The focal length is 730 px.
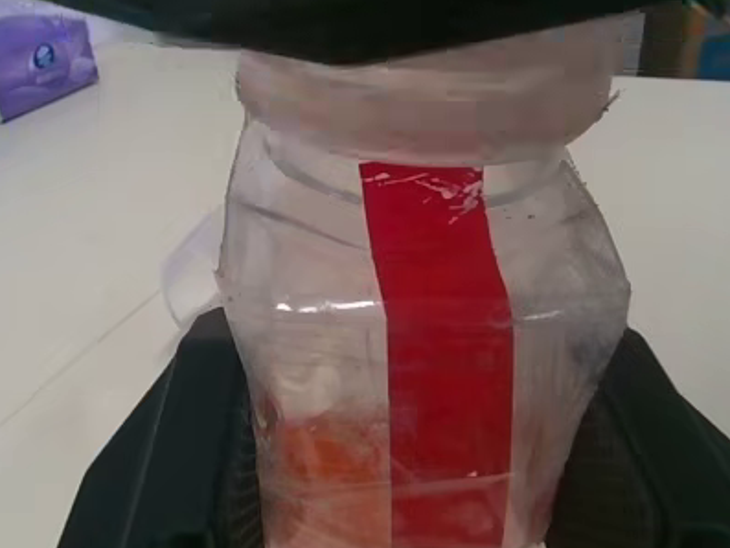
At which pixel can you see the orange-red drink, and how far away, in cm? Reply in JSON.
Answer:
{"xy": [330, 490], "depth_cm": 6.8}

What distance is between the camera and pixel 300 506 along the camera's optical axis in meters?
0.071

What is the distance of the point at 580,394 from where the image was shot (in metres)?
0.067

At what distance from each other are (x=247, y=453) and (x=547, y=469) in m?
0.028

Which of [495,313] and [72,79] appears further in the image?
[72,79]

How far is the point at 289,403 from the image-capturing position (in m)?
0.065

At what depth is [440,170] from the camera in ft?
0.199

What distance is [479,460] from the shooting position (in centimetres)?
6.6

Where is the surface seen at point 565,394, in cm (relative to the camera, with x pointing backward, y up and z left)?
(-6.5, -1.1, -1.8)

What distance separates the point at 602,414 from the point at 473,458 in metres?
0.013

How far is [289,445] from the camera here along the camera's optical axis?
67 mm

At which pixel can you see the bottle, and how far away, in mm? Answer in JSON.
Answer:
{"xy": [422, 414], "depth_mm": 63}

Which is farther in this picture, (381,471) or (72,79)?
(72,79)

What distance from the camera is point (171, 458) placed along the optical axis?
2.42 inches

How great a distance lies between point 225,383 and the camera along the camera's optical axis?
0.069 metres

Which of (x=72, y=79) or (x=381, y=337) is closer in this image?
(x=381, y=337)

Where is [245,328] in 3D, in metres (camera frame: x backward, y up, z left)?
(-0.064, -0.005, 0.011)

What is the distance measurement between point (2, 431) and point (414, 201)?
0.270m
